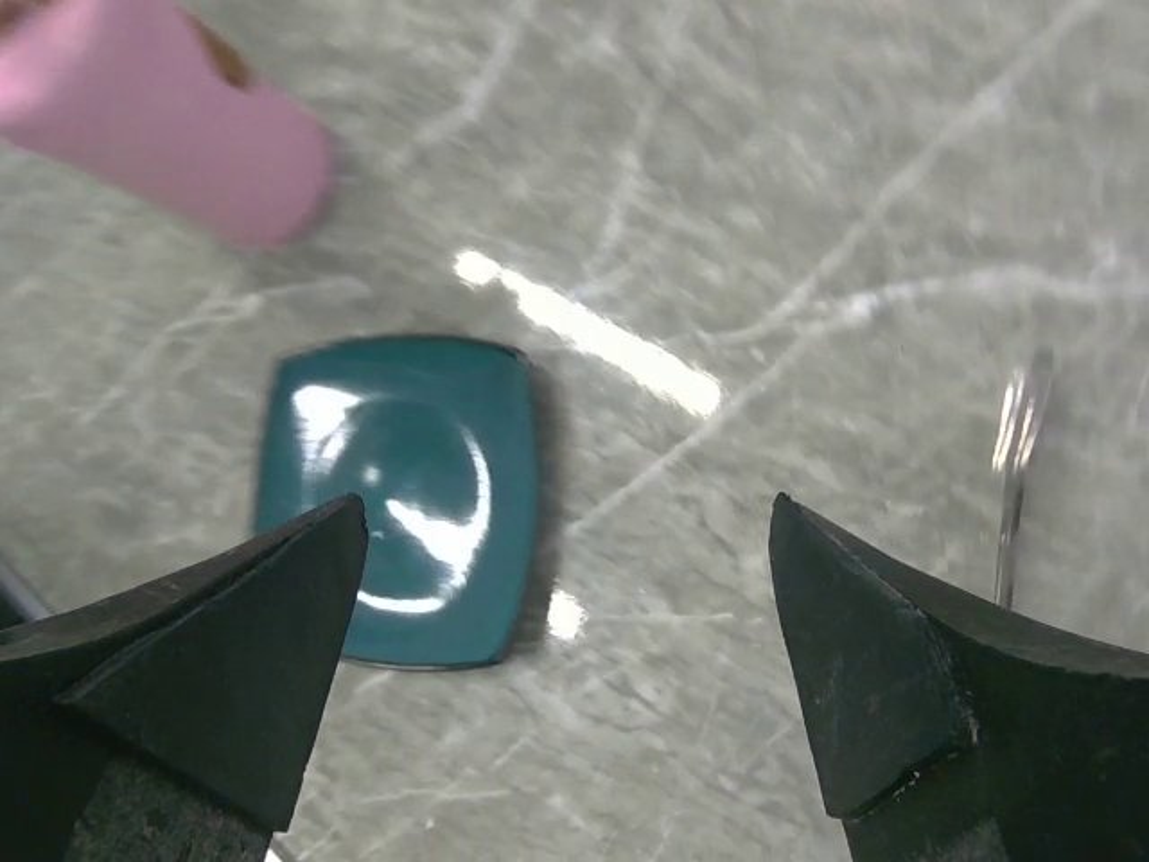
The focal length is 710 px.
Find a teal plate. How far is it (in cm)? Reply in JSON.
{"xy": [413, 422], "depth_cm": 40.4}
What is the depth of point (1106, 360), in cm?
32.1
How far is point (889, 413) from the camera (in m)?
0.346
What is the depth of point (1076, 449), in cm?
32.0
